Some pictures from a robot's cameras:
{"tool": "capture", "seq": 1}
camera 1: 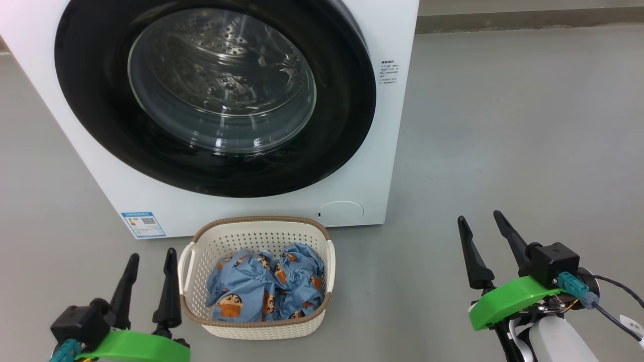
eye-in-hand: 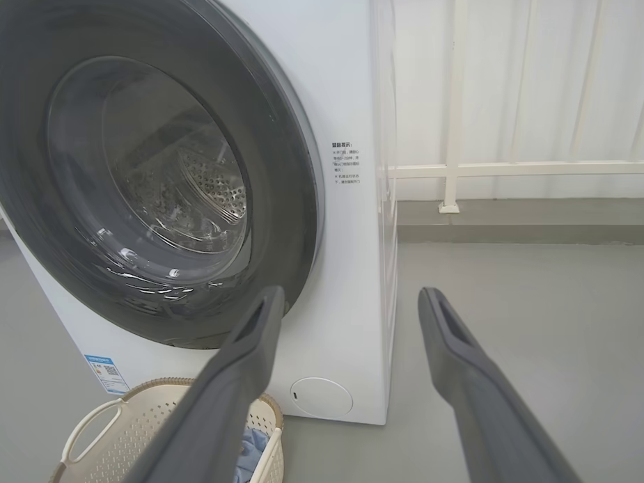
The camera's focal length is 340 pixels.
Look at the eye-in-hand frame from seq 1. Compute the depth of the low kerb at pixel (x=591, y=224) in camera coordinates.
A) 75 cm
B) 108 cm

B)

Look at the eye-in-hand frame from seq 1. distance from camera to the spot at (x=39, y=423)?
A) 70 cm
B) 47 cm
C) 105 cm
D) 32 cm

A)

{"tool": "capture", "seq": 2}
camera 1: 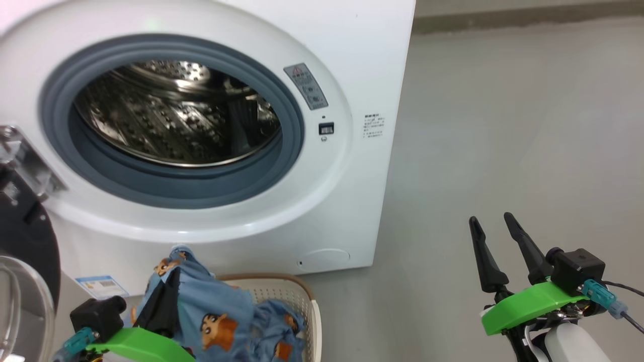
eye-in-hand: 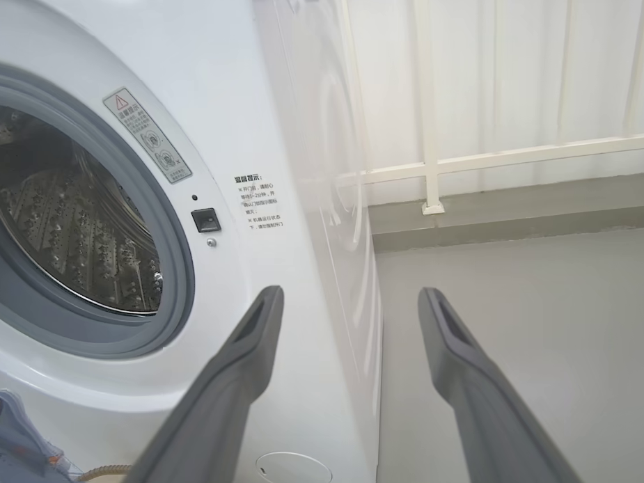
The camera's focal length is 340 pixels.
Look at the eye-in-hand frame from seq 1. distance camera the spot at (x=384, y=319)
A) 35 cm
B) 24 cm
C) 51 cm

C)

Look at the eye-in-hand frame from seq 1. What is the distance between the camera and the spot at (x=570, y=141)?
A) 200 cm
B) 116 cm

B)

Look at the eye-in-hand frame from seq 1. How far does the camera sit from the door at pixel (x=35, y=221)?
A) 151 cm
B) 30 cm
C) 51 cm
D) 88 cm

C)

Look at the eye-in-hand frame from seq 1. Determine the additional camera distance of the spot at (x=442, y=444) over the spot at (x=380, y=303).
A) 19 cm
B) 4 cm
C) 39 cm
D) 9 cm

D)

